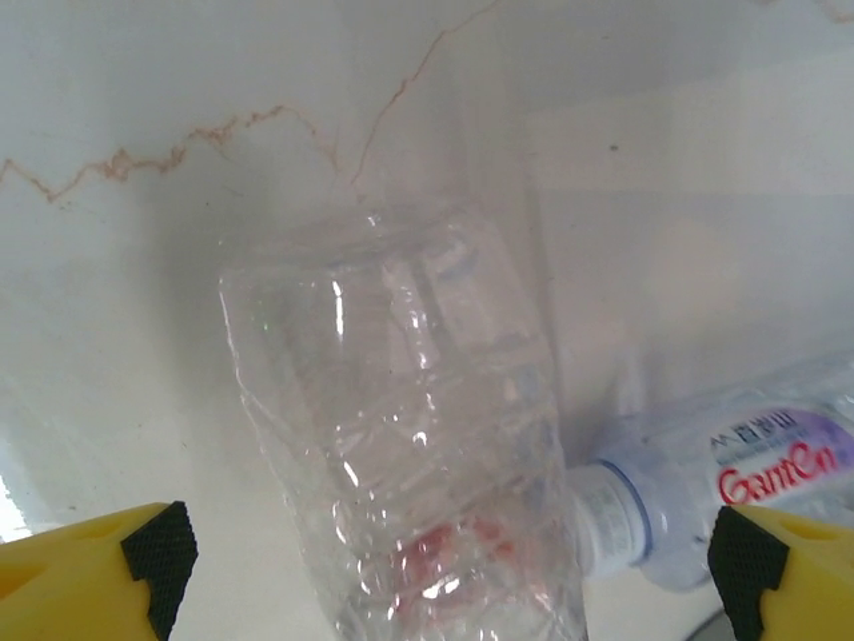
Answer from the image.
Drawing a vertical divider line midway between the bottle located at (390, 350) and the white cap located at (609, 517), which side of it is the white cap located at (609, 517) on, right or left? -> right
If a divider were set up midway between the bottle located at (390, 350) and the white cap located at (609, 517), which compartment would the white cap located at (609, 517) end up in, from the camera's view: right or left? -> right
